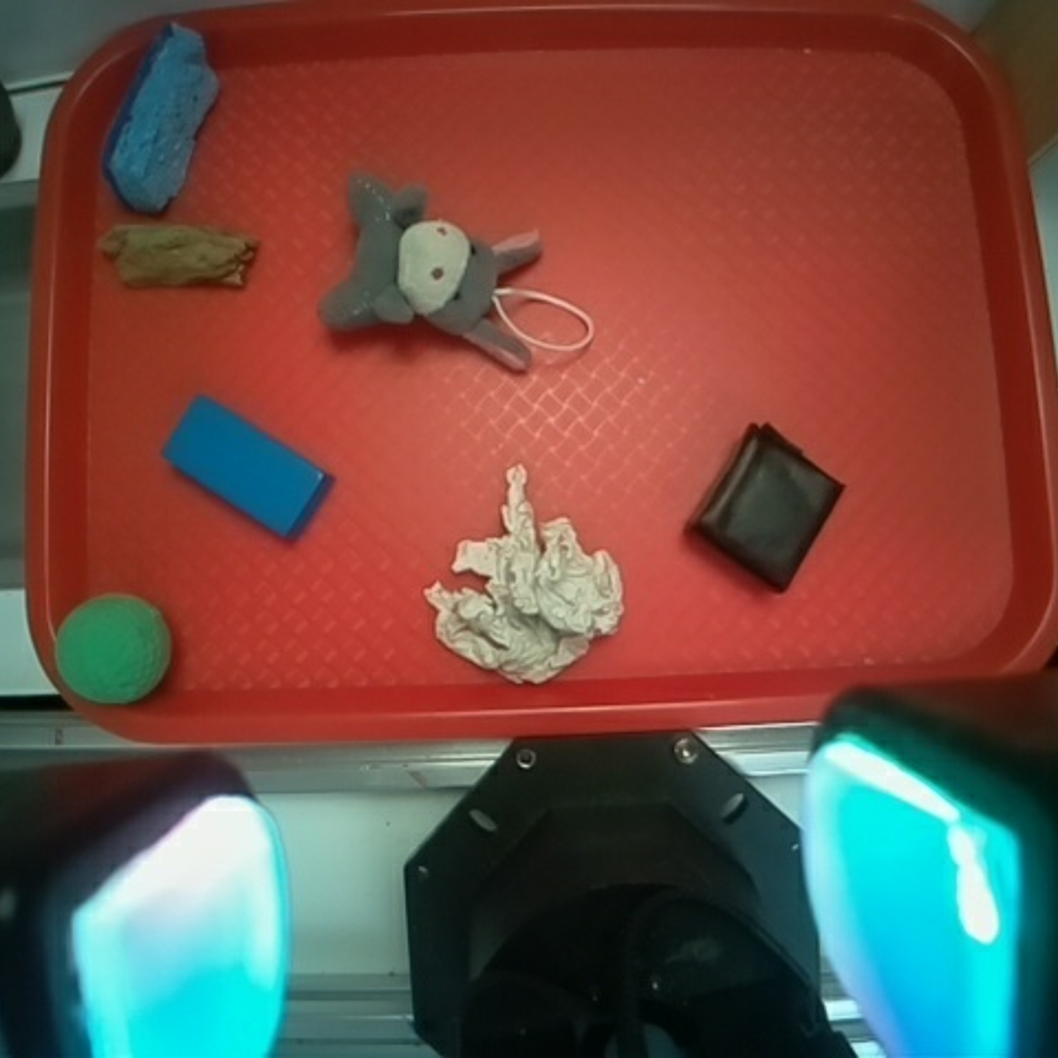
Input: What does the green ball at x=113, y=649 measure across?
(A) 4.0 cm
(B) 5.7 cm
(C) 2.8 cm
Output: A
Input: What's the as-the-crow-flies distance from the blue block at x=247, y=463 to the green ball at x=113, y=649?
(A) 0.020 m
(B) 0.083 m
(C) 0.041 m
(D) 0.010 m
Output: B
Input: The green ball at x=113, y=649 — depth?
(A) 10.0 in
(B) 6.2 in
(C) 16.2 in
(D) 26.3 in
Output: A
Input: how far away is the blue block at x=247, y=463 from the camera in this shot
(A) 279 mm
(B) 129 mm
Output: A
